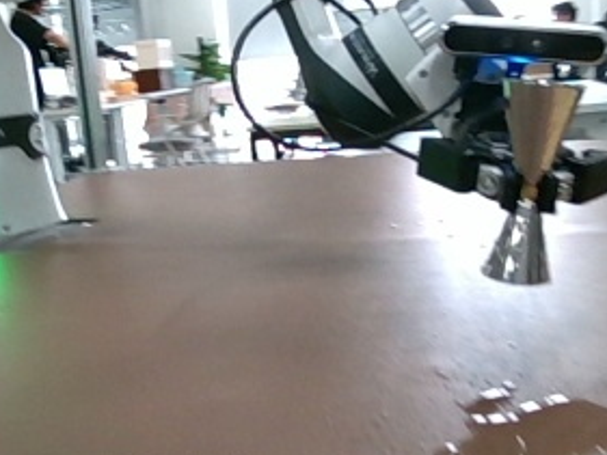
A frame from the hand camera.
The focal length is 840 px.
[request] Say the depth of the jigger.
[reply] Approximately 506 mm.
